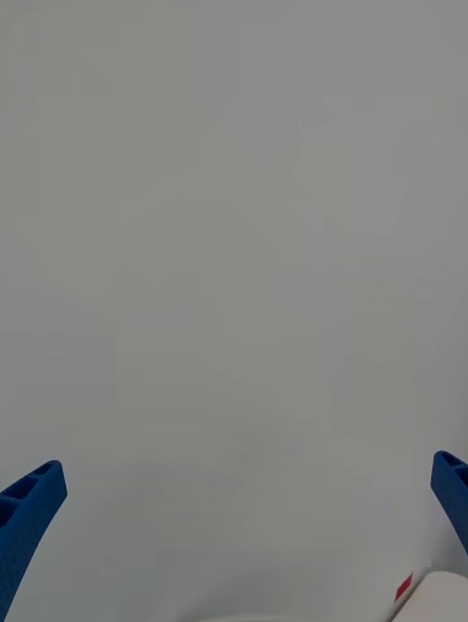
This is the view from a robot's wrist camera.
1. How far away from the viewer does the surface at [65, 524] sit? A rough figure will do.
8 inches
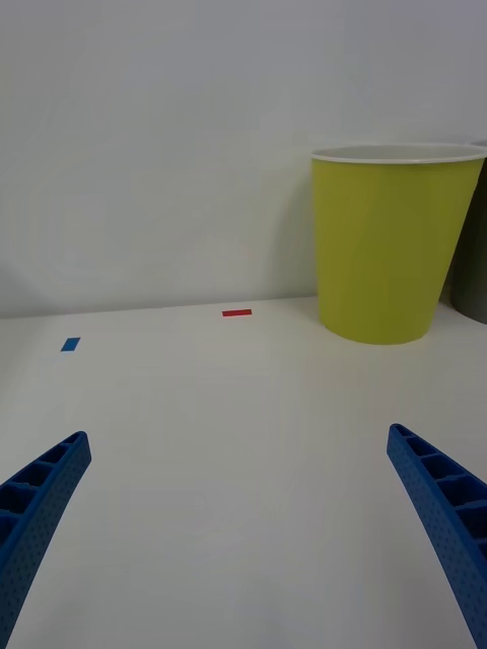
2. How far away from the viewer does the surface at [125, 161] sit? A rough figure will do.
22 inches
